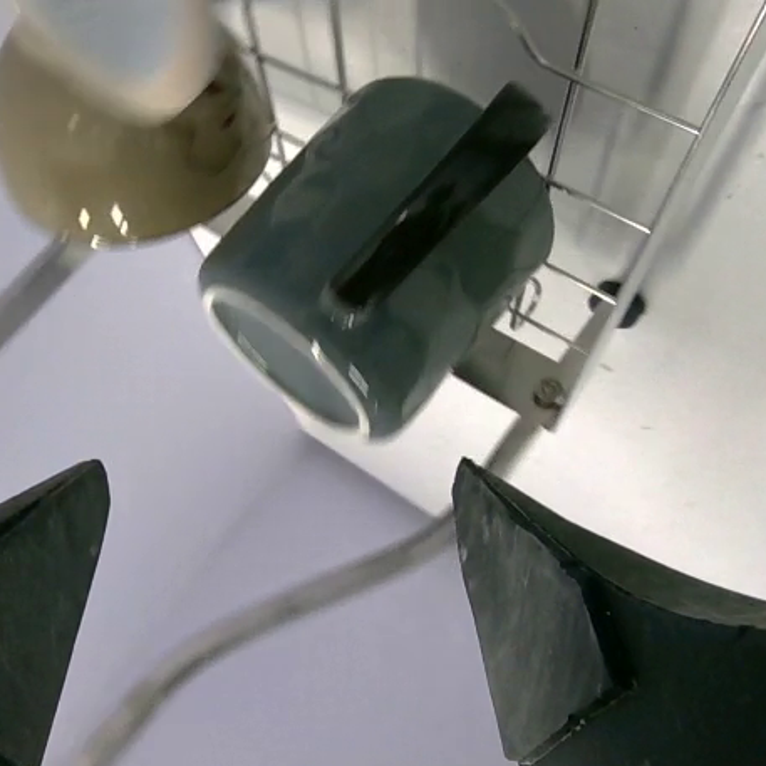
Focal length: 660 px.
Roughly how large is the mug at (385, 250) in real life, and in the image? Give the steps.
Actual span ≈ 12.0 cm
Edges: (270, 381), (526, 92)
Apparent span = √((526 - 270)² + (381 - 92)²) = 386 px
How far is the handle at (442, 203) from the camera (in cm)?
16.6
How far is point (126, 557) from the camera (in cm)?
79.5
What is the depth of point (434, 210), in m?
0.17
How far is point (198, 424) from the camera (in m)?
0.78
